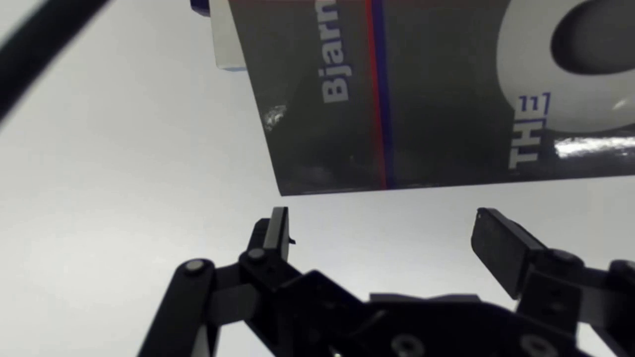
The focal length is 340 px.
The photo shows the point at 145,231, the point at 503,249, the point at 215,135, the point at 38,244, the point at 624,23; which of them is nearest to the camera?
the point at 624,23

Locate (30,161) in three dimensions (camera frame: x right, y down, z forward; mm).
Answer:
(-248, -15, 300)

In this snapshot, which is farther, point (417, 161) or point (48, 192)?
point (48, 192)

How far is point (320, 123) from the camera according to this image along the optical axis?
0.13m

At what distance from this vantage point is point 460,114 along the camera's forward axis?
0.378 feet

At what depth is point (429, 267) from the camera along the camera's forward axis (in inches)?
9.32

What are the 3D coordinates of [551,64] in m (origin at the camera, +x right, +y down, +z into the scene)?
(0.073, -0.035, 0.104)

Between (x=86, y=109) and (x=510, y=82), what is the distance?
295 mm

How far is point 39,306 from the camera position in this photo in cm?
34.6

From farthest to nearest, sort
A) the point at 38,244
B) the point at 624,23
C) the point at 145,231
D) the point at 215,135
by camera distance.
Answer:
the point at 38,244, the point at 145,231, the point at 215,135, the point at 624,23

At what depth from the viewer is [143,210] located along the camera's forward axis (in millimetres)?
284

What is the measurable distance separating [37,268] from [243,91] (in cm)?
28.4

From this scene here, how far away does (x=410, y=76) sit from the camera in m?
0.11

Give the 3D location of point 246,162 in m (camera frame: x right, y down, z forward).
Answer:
(-0.048, -0.012, 0.250)

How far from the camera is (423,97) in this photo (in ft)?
0.38

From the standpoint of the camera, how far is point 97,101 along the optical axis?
0.876 ft

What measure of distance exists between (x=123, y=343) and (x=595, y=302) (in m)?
0.37

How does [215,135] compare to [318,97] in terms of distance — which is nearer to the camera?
[318,97]

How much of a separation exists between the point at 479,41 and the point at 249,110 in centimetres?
16.5

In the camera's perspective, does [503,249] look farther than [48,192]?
No

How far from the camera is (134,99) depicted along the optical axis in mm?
259

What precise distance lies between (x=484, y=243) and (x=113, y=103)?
0.27 m
